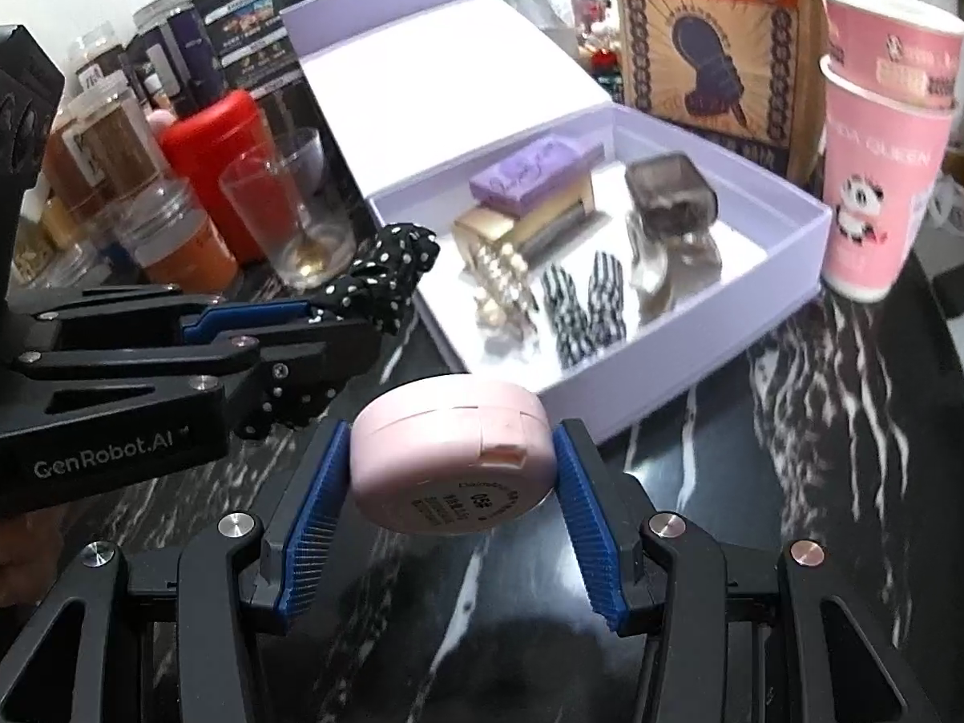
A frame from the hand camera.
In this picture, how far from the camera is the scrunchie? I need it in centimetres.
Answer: 17.0 cm
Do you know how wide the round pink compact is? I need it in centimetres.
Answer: 4.5 cm
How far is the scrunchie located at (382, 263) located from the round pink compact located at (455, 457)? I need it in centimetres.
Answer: 9.1 cm
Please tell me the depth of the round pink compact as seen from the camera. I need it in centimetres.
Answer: 9.4 cm
